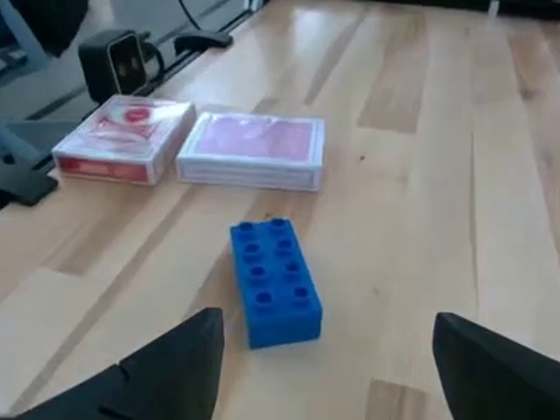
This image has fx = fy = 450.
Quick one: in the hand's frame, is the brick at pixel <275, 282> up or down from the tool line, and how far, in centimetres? 2.8 cm down
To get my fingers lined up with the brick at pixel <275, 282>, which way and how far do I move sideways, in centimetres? 1.6 cm to the left
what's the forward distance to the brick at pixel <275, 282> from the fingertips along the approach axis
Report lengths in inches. 3.5 in
